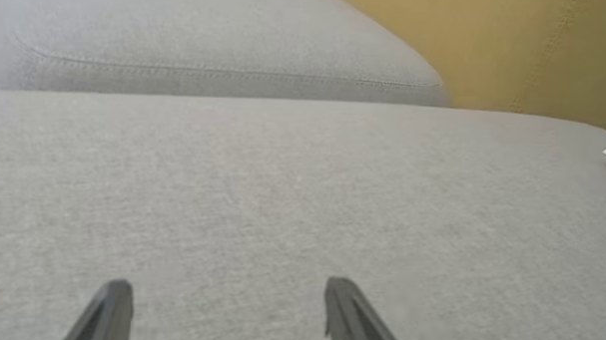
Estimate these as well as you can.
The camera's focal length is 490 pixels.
(1) Give me the range from the camera to the spot at (32, 245). Reply in plain English.
Solution: From the viewpoint of this photo, the spot at (32, 245) is 155 mm away.
(2) camera to the spot at (162, 64) distance pls
Reply in plain English.
Solution: The camera sees the spot at (162, 64) at a depth of 477 mm.
(3) What's the camera depth reading for the spot at (234, 177)? Reply in plain English.
Solution: Looking through the camera, the spot at (234, 177) is about 231 mm away.
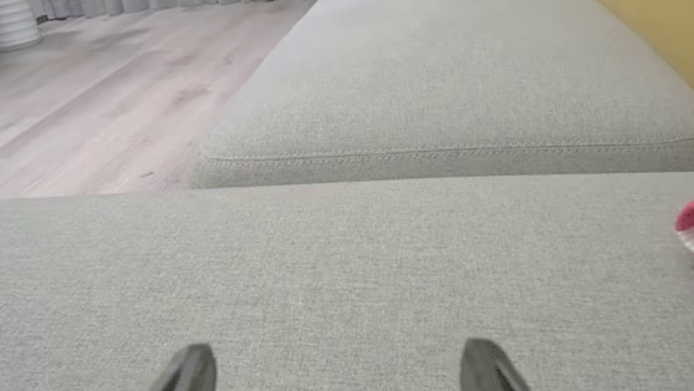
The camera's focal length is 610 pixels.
(4) Give me the range from the camera to the spot at (561, 151). Reply in plain English.
Solution: From the viewpoint of this photo, the spot at (561, 151) is 589 mm away.
(5) camera to the spot at (397, 273) distance pls
Reply in plain English.
Solution: The camera sees the spot at (397, 273) at a depth of 317 mm.
(6) What's the camera depth reading for the spot at (417, 371)? Reply in plain English.
Solution: Looking through the camera, the spot at (417, 371) is about 250 mm away.
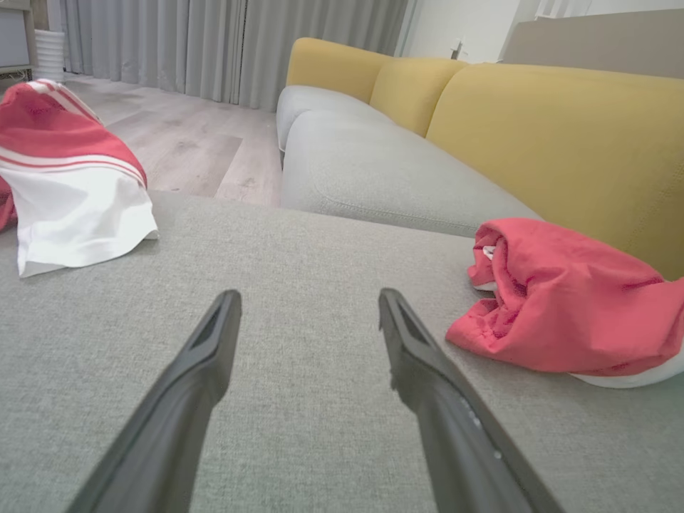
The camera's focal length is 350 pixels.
(7) Give me the range from the camera to the spot at (288, 131). Reply in plain English.
Solution: From the viewpoint of this photo, the spot at (288, 131) is 1584 mm away.
(8) camera to the spot at (308, 88) distance pls
Reply in plain English.
Solution: The camera sees the spot at (308, 88) at a depth of 2376 mm.
(9) What's the camera depth reading for the spot at (396, 436)? Reply in plain English.
Solution: Looking through the camera, the spot at (396, 436) is about 181 mm away.
